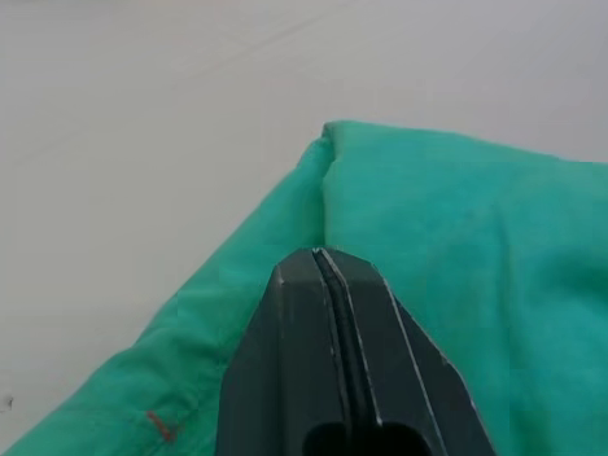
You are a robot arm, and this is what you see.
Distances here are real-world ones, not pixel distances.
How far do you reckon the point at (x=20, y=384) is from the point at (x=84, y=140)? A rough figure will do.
Approximately 14 centimetres.
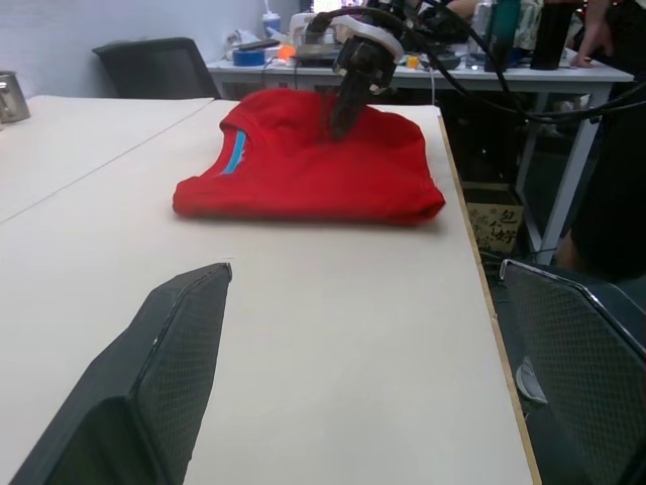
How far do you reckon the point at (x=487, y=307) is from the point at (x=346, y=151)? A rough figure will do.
Approximately 22 centimetres.
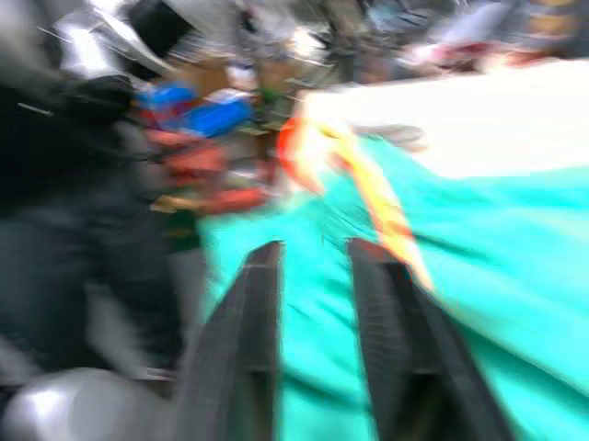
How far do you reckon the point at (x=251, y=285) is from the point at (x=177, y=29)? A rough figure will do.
Approximately 29 centimetres.
